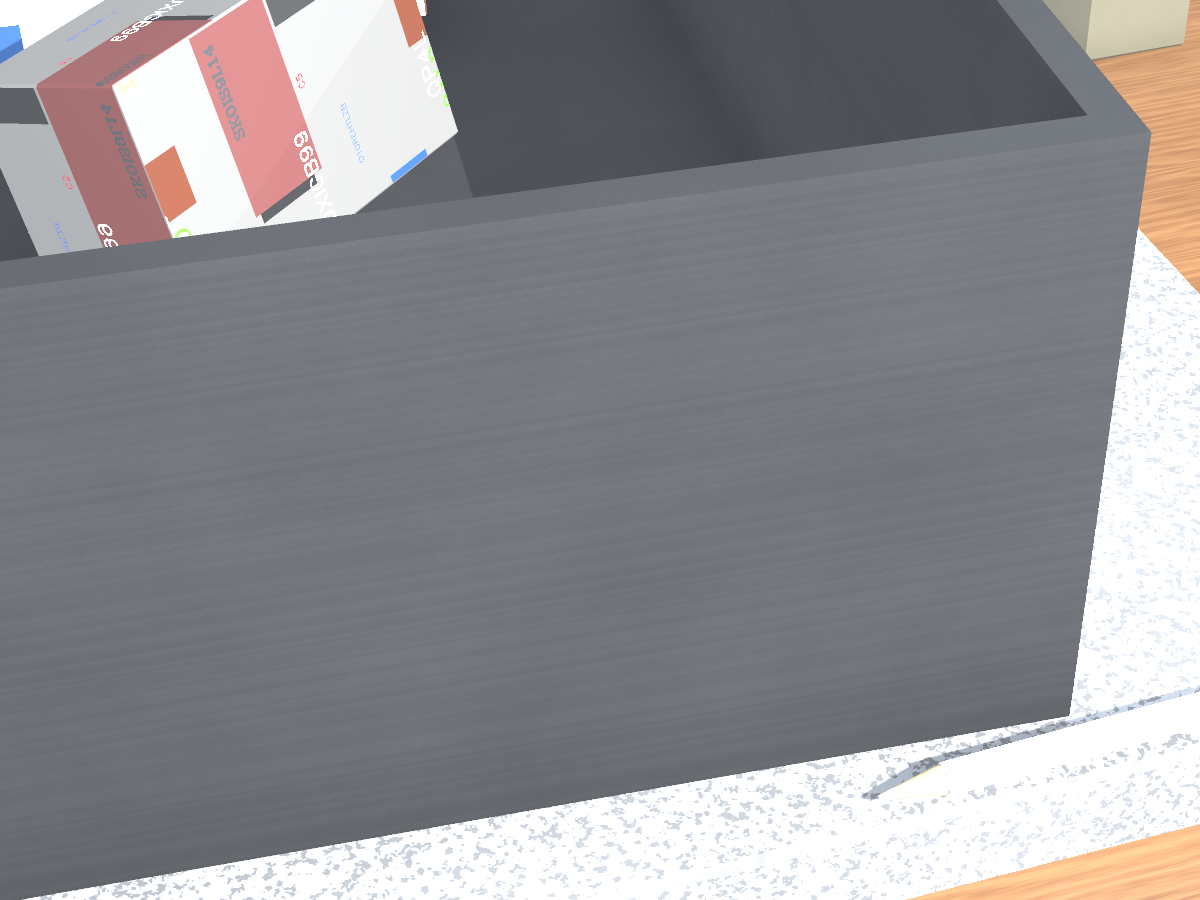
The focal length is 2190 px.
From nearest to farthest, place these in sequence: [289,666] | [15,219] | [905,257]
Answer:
[905,257] → [289,666] → [15,219]

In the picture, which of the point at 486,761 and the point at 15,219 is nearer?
the point at 486,761

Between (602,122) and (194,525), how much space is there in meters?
0.374

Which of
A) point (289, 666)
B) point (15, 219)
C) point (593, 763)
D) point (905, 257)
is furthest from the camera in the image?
point (15, 219)

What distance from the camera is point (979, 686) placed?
1.793 feet

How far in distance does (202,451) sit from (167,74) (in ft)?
0.616

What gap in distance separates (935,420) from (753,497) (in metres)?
0.044

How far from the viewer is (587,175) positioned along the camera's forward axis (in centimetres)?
77.4

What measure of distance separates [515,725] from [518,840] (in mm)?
31

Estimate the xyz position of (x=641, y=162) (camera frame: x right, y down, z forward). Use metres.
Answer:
(0.015, -0.102, 0.780)

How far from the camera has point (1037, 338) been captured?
483 millimetres

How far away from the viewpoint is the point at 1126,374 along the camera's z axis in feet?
2.216

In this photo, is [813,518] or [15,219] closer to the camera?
[813,518]

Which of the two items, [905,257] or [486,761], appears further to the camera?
[486,761]

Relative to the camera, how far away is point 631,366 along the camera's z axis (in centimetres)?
46.5

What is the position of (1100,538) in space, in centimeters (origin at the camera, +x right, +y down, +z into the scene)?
(14.0, 2.5, 61.5)

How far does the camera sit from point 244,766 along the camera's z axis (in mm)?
511

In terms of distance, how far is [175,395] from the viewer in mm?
445

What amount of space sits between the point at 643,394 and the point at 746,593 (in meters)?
0.066

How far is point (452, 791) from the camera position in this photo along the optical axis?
53.1 centimetres

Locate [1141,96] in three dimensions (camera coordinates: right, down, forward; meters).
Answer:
(0.586, -0.383, 2.372)

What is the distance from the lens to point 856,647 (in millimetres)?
529

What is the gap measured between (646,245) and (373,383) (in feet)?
0.208
